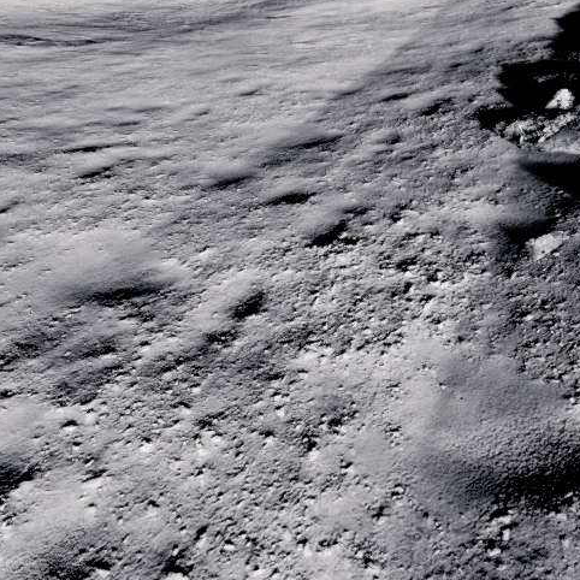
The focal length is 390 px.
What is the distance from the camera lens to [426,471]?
8.75 feet

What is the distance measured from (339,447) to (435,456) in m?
0.69

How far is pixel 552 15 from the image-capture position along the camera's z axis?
10.1m

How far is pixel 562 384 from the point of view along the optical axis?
2803 mm

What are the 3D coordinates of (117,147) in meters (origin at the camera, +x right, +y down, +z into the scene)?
(-3.00, -2.52, 7.04)

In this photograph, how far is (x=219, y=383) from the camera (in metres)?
3.34

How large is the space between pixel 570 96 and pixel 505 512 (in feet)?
21.4

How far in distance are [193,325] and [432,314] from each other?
231 centimetres

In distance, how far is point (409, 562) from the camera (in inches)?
90.5

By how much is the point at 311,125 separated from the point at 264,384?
559cm

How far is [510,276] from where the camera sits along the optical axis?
12.2ft

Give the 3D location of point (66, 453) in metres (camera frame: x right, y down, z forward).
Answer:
(-1.61, 1.18, 3.00)

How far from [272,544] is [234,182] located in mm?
4748

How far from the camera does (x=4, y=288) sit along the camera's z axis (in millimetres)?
4415

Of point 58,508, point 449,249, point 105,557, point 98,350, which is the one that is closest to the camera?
point 105,557

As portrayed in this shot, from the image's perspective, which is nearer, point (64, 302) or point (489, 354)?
point (489, 354)

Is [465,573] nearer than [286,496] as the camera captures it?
Yes

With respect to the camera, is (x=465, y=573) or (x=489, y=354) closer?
(x=465, y=573)

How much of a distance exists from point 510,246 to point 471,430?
7.44ft

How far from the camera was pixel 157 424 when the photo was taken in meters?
3.11

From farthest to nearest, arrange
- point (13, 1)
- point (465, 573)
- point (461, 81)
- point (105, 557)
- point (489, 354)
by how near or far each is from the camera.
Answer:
point (13, 1) → point (461, 81) → point (489, 354) → point (105, 557) → point (465, 573)

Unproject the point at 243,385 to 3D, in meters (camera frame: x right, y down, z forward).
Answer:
(-0.37, 0.80, 3.30)

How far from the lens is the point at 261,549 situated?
243 cm
